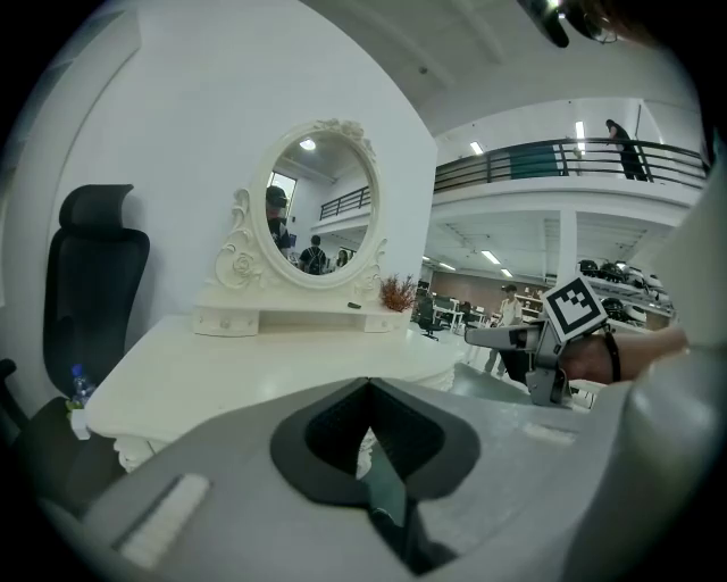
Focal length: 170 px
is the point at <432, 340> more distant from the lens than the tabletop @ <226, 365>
yes
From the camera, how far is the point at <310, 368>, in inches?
13.8 in
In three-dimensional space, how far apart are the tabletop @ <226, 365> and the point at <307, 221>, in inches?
21.4 in
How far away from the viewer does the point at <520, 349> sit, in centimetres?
17.0 cm
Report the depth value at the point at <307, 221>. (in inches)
24.1 in
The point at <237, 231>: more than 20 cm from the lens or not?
yes
